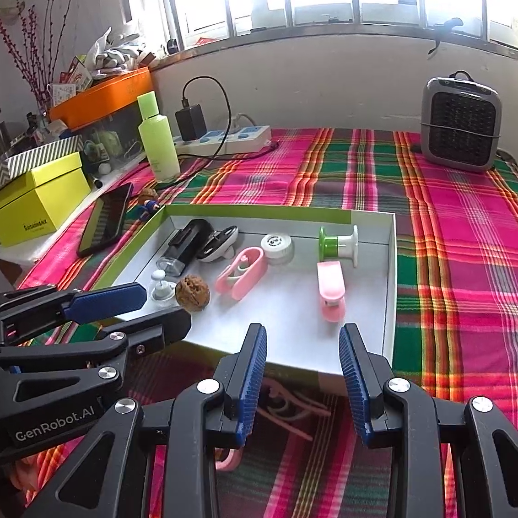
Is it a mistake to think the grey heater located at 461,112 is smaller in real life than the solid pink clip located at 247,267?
yes
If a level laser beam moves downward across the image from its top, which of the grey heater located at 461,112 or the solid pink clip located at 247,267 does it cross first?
the grey heater
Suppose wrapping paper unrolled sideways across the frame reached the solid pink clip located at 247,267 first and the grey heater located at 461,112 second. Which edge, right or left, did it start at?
left
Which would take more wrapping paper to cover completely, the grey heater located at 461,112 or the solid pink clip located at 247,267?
the grey heater
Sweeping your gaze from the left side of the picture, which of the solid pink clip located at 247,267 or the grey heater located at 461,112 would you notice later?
the grey heater
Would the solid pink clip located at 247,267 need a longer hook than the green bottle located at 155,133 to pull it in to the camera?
no
